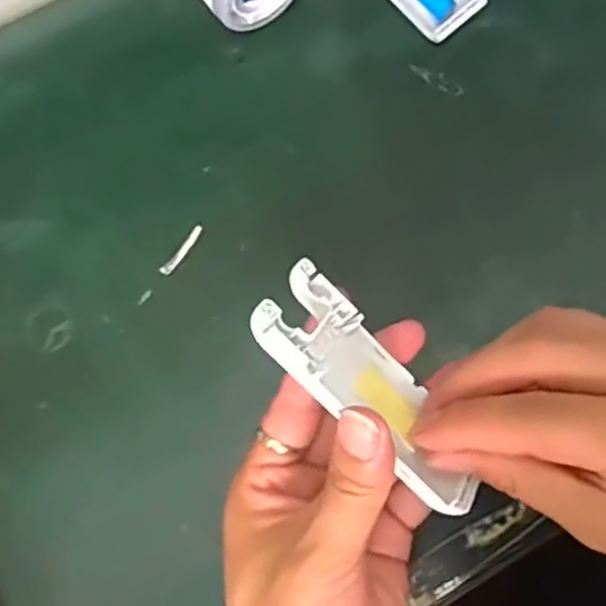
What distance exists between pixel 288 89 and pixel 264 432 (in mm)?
229

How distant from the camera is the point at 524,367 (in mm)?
231

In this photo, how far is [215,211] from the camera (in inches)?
16.27

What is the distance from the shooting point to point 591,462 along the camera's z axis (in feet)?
0.71

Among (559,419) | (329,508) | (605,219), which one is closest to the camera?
(559,419)

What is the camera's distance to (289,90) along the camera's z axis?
0.42 meters

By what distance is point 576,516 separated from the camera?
0.773 feet

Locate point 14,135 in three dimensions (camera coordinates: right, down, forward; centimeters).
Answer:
(-16.8, -9.9, 44.6)

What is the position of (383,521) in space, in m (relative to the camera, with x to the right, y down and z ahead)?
(0.034, 0.089, 0.292)

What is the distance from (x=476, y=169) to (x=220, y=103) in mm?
154

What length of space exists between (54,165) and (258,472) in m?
0.25

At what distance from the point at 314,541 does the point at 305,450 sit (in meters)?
0.04

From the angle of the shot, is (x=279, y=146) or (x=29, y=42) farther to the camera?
(x=29, y=42)

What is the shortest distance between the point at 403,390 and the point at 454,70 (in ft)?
0.74

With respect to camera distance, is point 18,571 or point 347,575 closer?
point 347,575

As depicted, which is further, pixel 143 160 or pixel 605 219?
pixel 143 160

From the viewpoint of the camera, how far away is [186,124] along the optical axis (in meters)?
0.43

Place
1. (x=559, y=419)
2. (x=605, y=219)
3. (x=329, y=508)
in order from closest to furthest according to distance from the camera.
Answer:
(x=559, y=419) < (x=329, y=508) < (x=605, y=219)

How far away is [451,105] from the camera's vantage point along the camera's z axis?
408mm

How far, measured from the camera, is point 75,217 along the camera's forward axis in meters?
0.43

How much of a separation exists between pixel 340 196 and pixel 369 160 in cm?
2.7

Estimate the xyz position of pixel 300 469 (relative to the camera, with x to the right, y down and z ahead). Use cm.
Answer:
(0.0, 6.4, 27.8)

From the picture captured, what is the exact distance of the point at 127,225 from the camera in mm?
420
